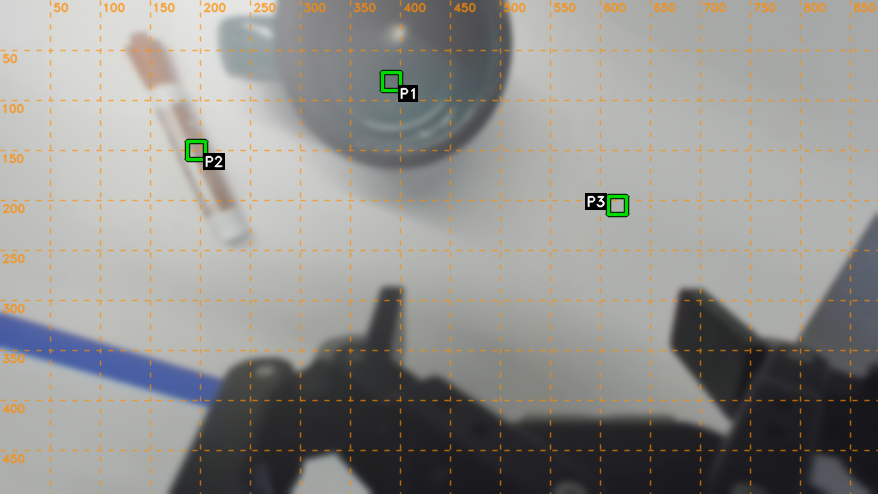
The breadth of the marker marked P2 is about 1.8 centimeters.
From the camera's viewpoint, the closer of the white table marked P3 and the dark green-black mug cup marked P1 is the dark green-black mug cup.
